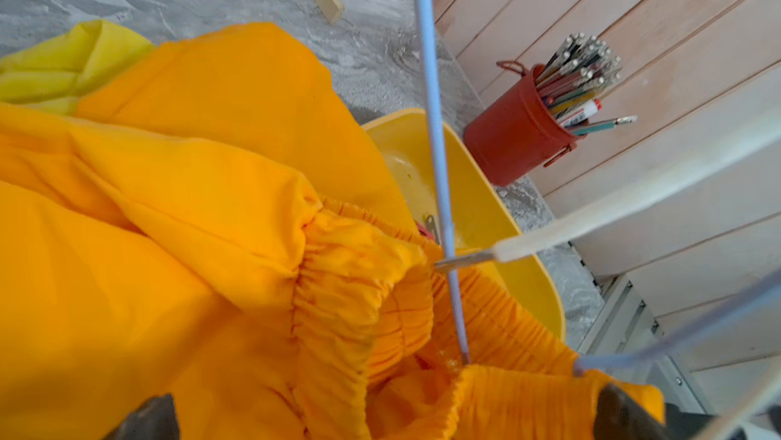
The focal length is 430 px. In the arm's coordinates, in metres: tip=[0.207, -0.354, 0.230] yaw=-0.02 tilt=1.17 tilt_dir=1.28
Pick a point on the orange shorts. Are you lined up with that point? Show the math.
Orange shorts: pixel (46, 272)
Where the gripper would land if lowered vertically: (303, 429)
Gap right in the picture ≈ -0.075 m
Gap up in the picture ≈ 0.030 m
Picture right, in the arm's axes = (cos(yaw), sin(yaw)) = (cos(-0.02), sin(-0.02)) = (1.000, -0.020)
Picture up, in the arm's axes = (-sin(yaw), cos(yaw)) = (0.020, 1.000)
Move = gap right × picture right + gap up × picture up = -0.075 × (1.000, -0.020) + 0.030 × (0.020, 1.000) = (-0.074, 0.032) m
Target = tip + move = (0.207, -0.354) + (-0.074, 0.032) = (0.133, -0.322) m
Distance to move = √((-0.074)² + 0.032²) = 0.081 m
Lined up (within 0.02 m)? 0.081 ≥ 0.02, so no
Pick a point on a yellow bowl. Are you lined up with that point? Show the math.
Yellow bowl: pixel (491, 204)
Where the gripper would land if lowered vertically: (303, 429)
Gap right in the picture ≈ 0.225 m
Gap up in the picture ≈ 0.203 m
Picture right, in the arm's axes = (cos(yaw), sin(yaw)) = (cos(-0.02), sin(-0.02)) = (1.000, -0.020)
Picture up, in the arm's axes = (-sin(yaw), cos(yaw)) = (0.020, 1.000)
Move = gap right × picture right + gap up × picture up = 0.225 × (1.000, -0.020) + 0.203 × (0.020, 1.000) = (0.229, 0.199) m
Target = tip + move = (0.207, -0.354) + (0.229, 0.199) = (0.436, -0.155) m
Distance to move = √(0.229² + 0.199²) = 0.303 m
Lined up (within 0.02 m)? 0.303 ≥ 0.02, so no
